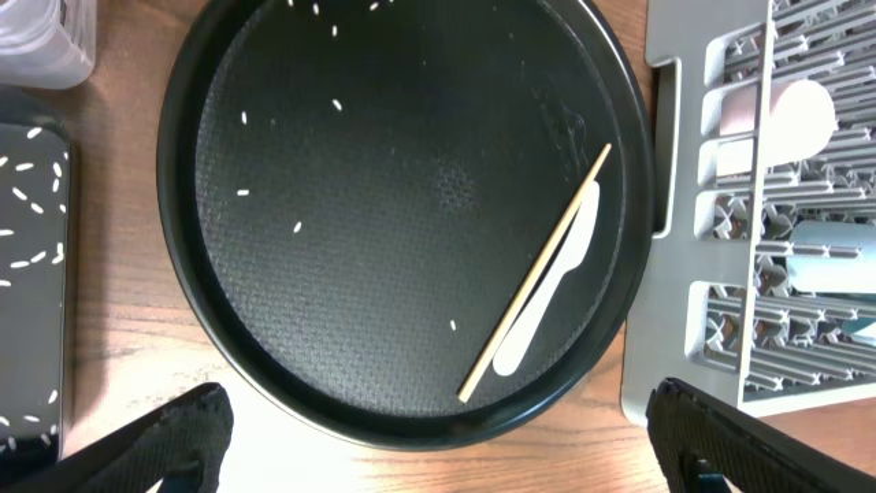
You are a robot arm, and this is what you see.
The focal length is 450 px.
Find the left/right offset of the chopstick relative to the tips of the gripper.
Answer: right 0.062 meters
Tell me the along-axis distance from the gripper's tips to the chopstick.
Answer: 0.219 meters
